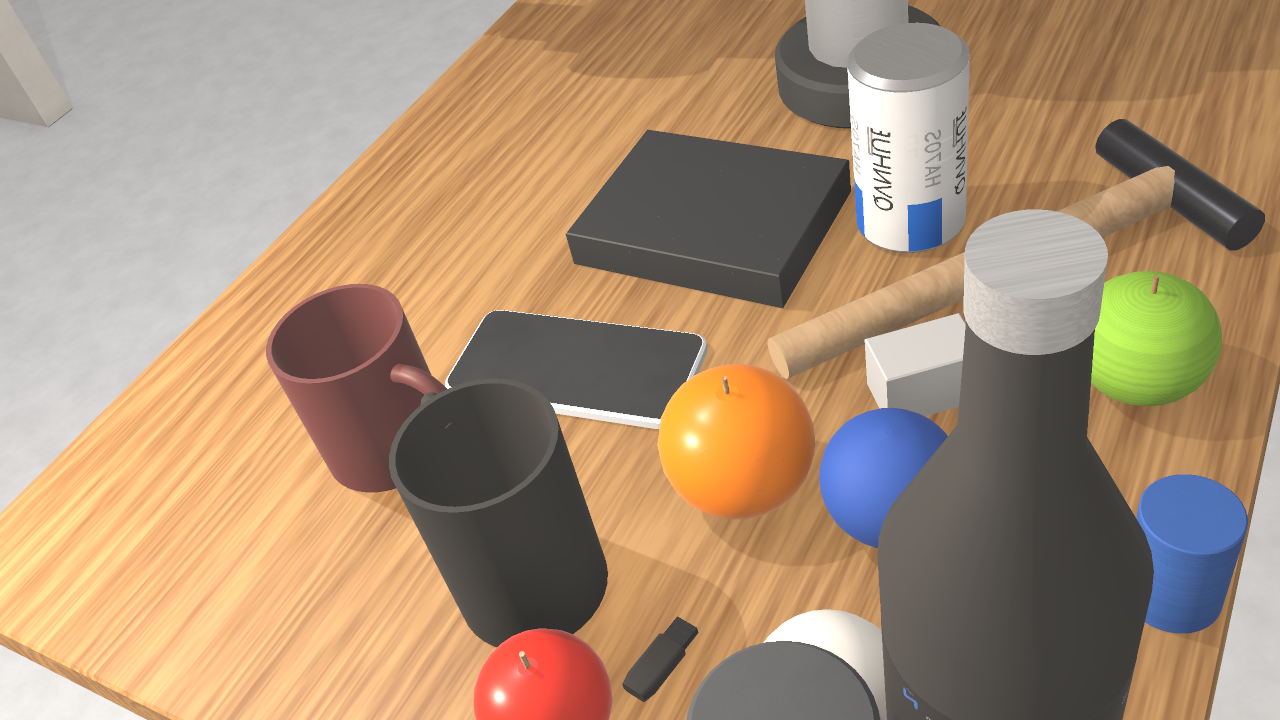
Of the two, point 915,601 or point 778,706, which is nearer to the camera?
point 915,601

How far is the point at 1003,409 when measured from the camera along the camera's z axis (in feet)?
0.91

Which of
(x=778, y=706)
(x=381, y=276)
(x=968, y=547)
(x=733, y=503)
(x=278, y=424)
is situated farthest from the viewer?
(x=381, y=276)

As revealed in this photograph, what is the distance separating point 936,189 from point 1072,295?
441 mm

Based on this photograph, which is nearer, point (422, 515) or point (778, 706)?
point (778, 706)

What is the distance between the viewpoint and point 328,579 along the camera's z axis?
615mm

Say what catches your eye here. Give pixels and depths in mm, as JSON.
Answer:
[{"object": "cylinder", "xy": [1190, 549], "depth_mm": 470}, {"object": "mug", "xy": [512, 535], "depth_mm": 502}]

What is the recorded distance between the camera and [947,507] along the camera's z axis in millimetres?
309

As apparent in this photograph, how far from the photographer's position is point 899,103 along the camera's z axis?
63.3 cm

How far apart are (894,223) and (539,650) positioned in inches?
13.48

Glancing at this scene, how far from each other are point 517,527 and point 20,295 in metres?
2.25

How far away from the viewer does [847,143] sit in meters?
0.80

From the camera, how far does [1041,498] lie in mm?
293

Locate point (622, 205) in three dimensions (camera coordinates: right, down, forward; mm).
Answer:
(-11, -99, 751)

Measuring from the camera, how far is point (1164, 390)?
0.57 meters

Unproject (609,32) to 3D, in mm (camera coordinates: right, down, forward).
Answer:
(-25, -269, 962)

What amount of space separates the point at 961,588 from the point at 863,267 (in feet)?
1.37

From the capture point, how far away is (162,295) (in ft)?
7.55
